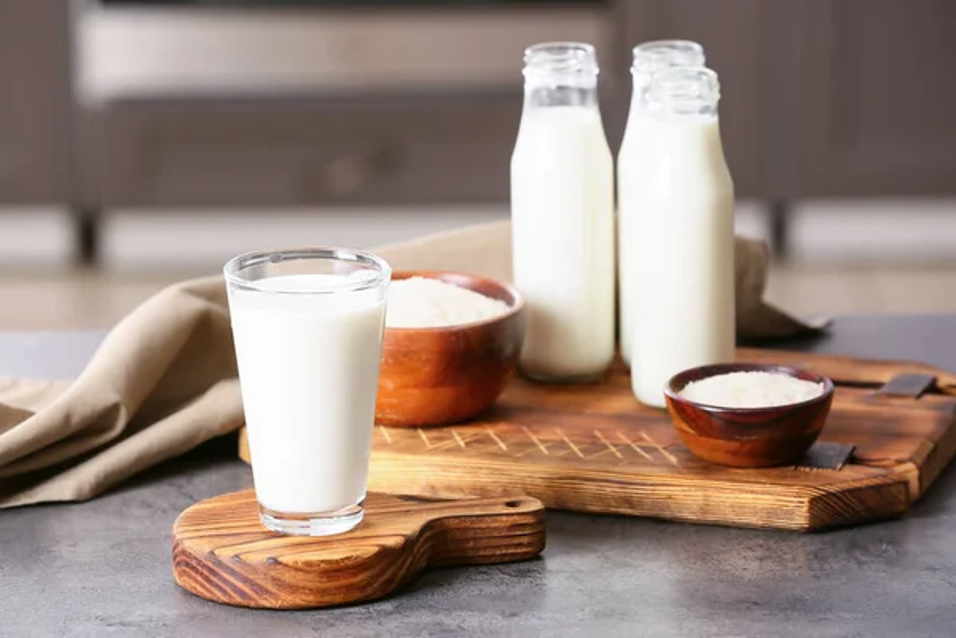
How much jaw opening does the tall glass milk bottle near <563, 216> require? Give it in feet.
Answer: 0.2 ft
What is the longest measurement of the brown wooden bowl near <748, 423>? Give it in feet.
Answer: 0.3 ft
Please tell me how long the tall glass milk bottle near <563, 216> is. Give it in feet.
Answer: 0.7 ft
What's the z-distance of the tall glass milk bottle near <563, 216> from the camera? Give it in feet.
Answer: 5.2 ft
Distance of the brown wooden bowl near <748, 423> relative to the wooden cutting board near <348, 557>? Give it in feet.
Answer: 0.8 ft
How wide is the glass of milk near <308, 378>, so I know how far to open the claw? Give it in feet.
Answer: 0.2 ft
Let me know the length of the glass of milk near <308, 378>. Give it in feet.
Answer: 0.5 ft
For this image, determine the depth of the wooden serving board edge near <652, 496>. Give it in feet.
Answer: 4.5 ft
